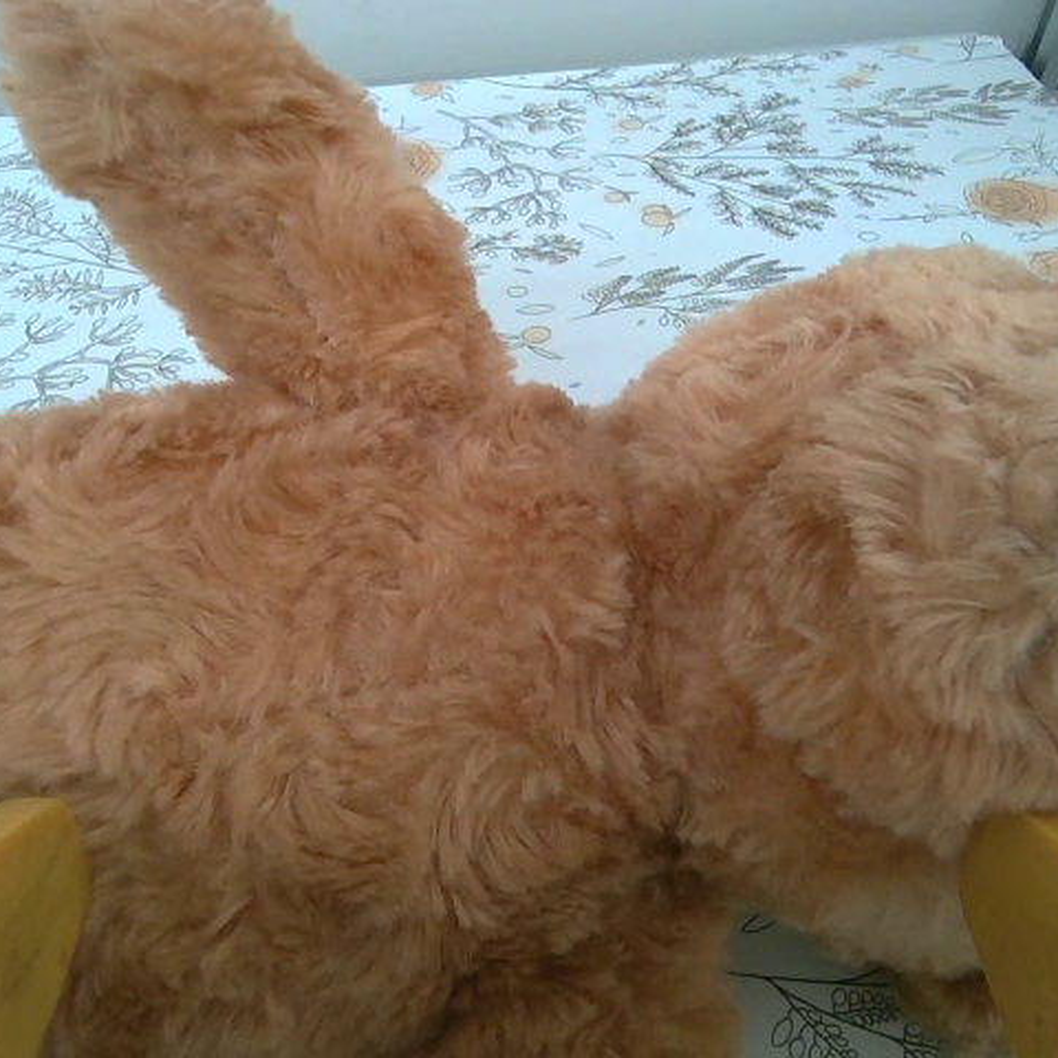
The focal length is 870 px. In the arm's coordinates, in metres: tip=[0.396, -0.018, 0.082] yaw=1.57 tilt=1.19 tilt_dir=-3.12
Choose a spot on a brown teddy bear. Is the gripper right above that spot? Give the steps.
Brown teddy bear: at (472, 618)
Spot straight below the gripper: (523, 843)
Offset right in the picture: about -0.005 m
Offset up in the picture: about 0.021 m
Picture right, in the arm's axes = (cos(yaw), sin(yaw)) = (cos(1.57), sin(1.57)) = (0.001, 1.000)
Picture up, in the arm's axes = (-sin(yaw), cos(yaw)) = (-1.000, 0.001)
Move = offset right * picture right + offset up * picture up = -0.005 * (0.001, 1.000) + 0.021 * (-1.000, 0.001) = (-0.021, -0.005) m
New position = tip + move = (0.396, -0.018) + (-0.021, -0.005) = (0.375, -0.023) m
Distance to move = sqrt((-0.021)^2 + (-0.005)^2) = 0.022 m
Lined up (within 0.02 m)? 0.022 >= 0.02, so no
